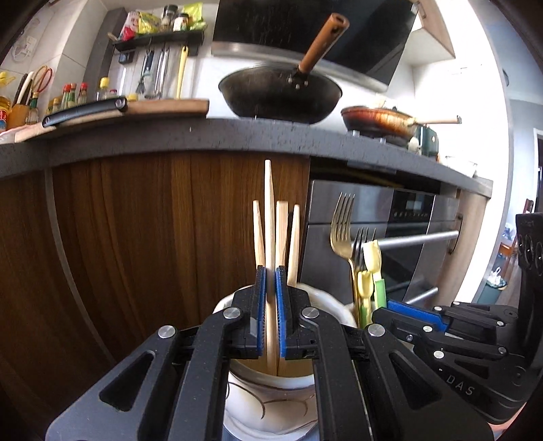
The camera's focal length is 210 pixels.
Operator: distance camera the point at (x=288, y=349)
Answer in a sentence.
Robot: From where the picture was taken, the point at (x=288, y=349) is about 6.5cm away.
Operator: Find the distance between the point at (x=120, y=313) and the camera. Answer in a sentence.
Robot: The scene depth at the point at (x=120, y=313) is 31.8cm.
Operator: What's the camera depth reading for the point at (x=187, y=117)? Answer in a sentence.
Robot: The camera's distance to the point at (x=187, y=117) comes out to 23.2cm.
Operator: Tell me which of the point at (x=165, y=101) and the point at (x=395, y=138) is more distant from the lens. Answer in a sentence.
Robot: Of the pair the point at (x=165, y=101) and the point at (x=395, y=138), the one farther out is the point at (x=395, y=138).
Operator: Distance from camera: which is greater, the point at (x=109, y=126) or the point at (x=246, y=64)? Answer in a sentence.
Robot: Of the two, the point at (x=109, y=126) and the point at (x=246, y=64), the farther is the point at (x=246, y=64).
